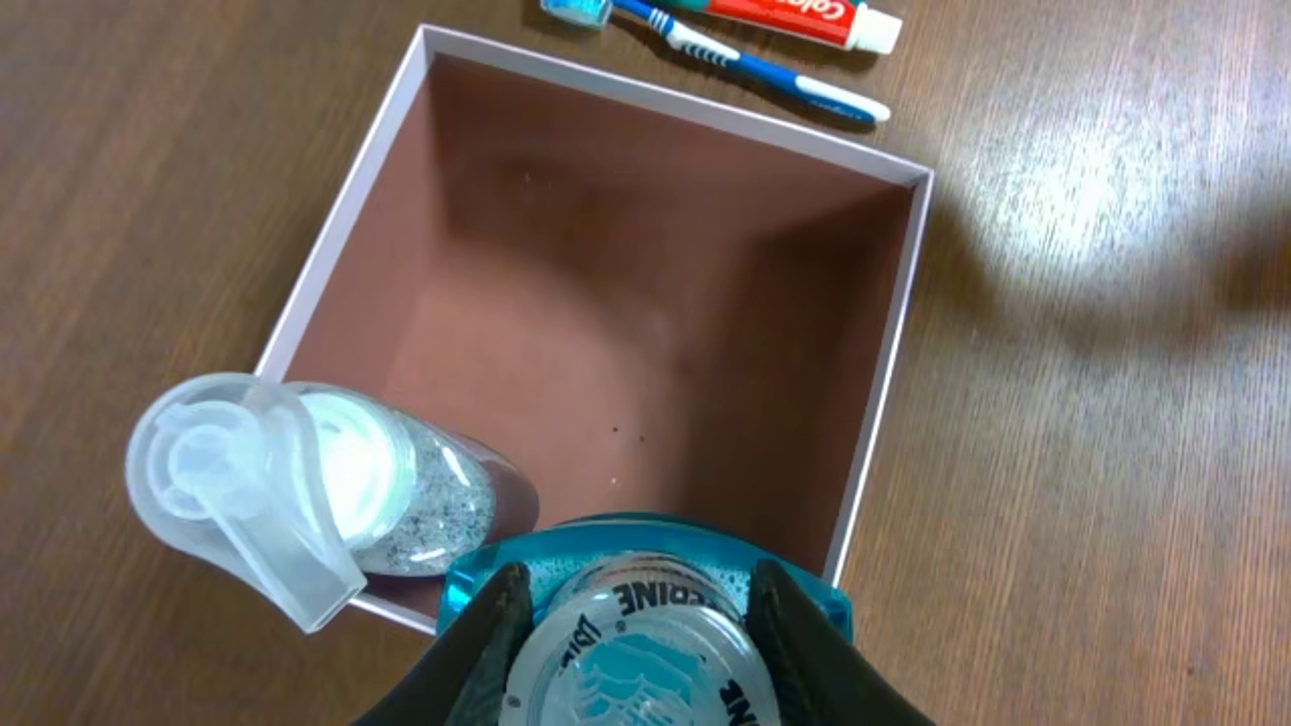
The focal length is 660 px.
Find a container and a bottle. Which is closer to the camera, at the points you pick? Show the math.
Container: pixel (608, 275), depth ≈ 31.2 cm
Bottle: pixel (293, 482), depth ≈ 12.6 cm
Comparison: 12.6 < 31.2
Closer: bottle
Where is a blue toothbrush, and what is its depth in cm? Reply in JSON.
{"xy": [836, 99], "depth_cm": 32.1}
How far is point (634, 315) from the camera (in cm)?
30.8
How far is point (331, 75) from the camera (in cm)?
34.0
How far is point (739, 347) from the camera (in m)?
0.304
